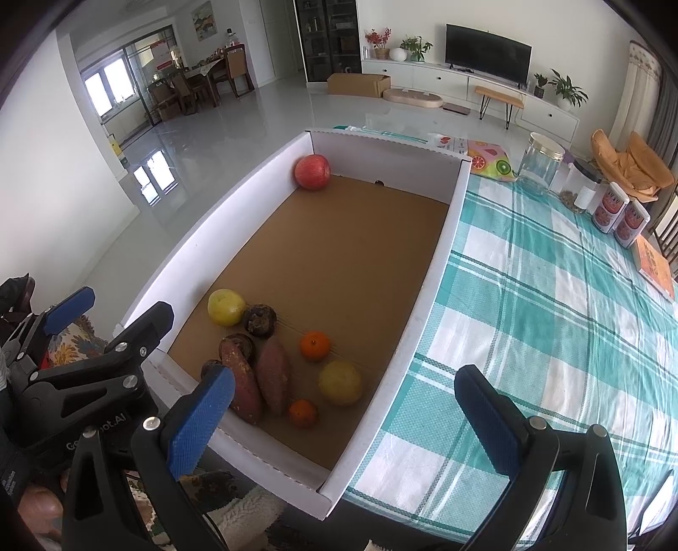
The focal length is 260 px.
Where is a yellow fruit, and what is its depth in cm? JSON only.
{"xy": [340, 383], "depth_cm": 25.2}
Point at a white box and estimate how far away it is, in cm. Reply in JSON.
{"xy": [238, 237], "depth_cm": 38.5}
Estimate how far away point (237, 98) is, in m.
2.871
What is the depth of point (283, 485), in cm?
15.0
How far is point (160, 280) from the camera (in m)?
0.272
